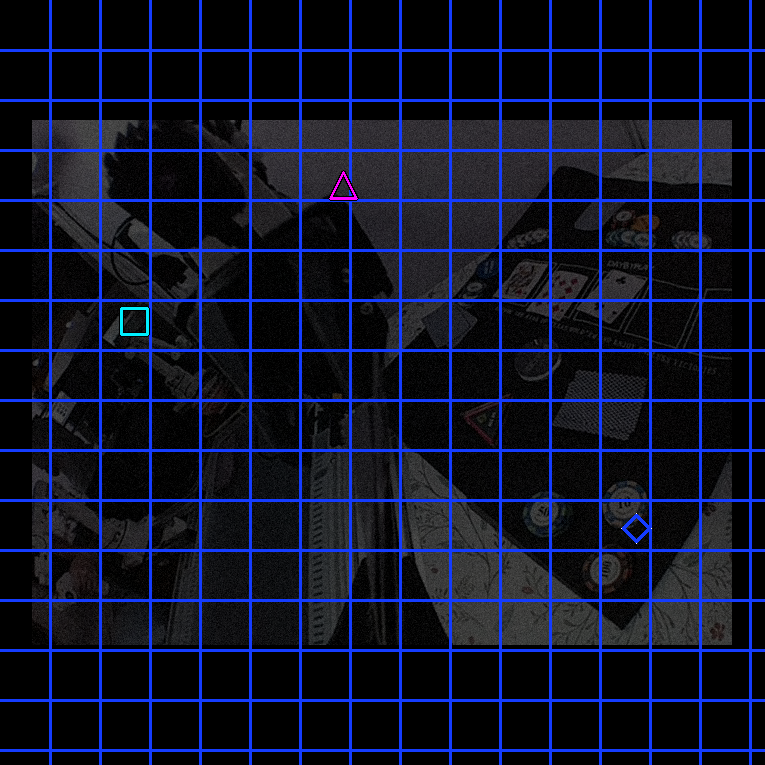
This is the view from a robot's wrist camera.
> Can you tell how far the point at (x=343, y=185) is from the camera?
61.2 centimeters
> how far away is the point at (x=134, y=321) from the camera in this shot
88.0 centimeters
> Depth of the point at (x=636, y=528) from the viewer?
24.7 centimeters
